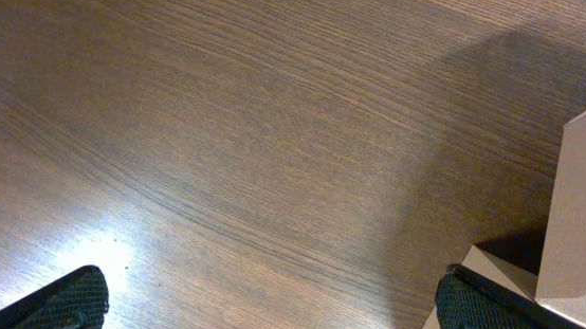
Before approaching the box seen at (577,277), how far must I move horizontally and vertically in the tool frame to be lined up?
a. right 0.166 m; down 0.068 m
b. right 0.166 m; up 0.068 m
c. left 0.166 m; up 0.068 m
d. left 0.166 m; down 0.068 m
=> a
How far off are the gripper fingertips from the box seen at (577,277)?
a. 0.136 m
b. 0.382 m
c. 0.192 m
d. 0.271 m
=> c
